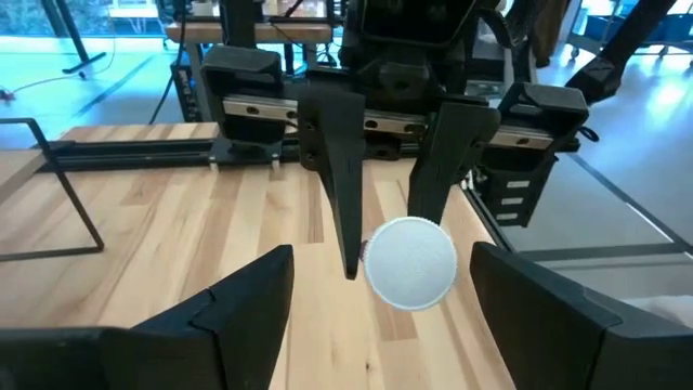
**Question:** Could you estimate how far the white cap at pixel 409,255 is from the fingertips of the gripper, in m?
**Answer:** ~0.010 meters

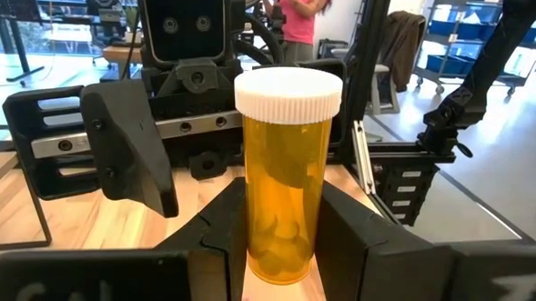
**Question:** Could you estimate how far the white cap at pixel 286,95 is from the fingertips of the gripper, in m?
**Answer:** ~0.051 meters

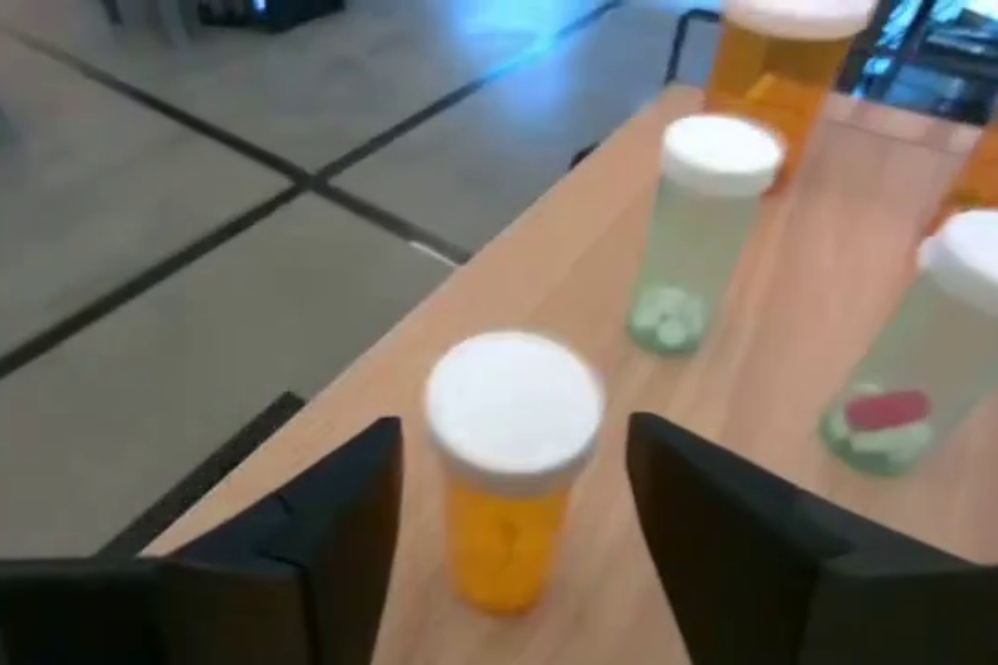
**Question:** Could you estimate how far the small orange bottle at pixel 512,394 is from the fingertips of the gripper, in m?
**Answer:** ~0.025 meters

